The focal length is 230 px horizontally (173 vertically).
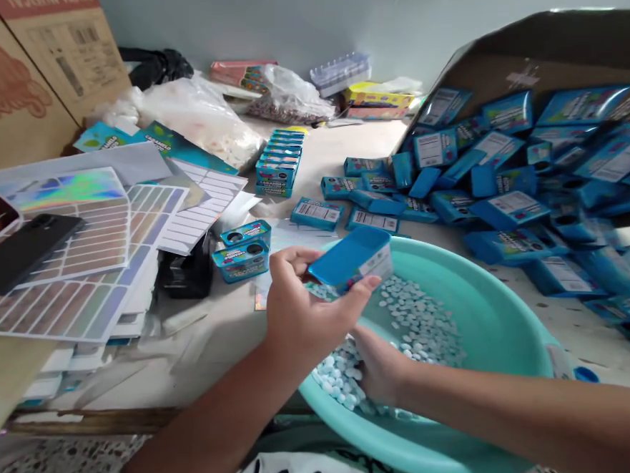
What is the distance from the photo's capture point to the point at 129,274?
273 millimetres

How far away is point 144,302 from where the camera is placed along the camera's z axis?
0.865ft

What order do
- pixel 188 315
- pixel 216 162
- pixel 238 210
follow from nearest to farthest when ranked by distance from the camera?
1. pixel 188 315
2. pixel 238 210
3. pixel 216 162

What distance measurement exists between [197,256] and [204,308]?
0.11 m

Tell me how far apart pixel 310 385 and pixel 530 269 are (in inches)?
19.60

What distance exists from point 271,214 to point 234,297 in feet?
0.81

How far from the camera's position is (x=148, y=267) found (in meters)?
0.29

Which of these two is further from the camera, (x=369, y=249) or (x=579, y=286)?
(x=579, y=286)

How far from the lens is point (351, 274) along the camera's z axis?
0.20 m

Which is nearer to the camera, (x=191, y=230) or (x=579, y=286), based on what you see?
(x=191, y=230)

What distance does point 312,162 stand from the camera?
66.4 cm

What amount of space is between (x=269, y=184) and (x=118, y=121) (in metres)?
0.33

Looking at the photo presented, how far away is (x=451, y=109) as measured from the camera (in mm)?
603

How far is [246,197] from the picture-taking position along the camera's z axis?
43.0 cm

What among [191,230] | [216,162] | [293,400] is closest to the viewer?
[293,400]

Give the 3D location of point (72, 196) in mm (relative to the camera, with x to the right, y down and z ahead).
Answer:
(-411, -91, 324)

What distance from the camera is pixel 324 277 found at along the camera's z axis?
0.20m

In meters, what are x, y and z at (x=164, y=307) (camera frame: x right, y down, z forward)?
(-0.229, 0.144, 0.309)

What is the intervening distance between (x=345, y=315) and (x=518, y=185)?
0.59 meters

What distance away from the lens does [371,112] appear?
860 millimetres

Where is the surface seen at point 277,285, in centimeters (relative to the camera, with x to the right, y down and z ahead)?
(-3.2, 5.5, 18.9)

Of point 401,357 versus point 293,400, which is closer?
point 293,400

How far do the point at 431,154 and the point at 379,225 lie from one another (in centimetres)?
27.9
